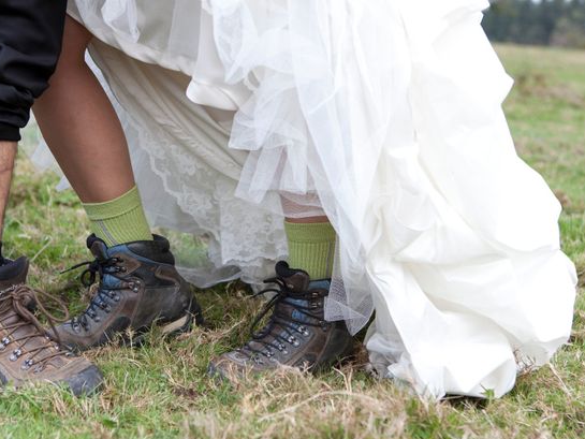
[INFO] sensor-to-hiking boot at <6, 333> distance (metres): 1.8
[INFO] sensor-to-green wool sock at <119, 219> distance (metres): 2.0
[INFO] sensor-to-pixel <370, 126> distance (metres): 1.7
